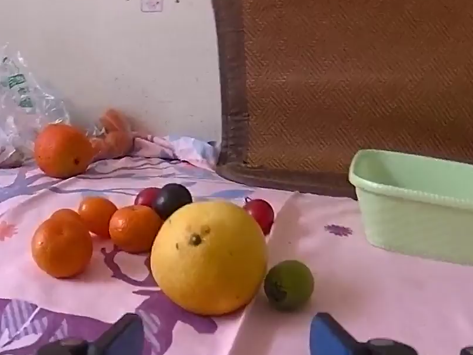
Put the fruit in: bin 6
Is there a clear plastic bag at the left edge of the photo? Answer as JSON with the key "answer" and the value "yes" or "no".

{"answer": "yes"}

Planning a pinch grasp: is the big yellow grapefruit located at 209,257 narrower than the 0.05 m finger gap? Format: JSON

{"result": false}

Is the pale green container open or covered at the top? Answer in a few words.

Open at the top.

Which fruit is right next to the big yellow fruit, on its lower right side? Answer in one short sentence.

A small green fruit is next to the big yellow fruit.

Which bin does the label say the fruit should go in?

Bin 6

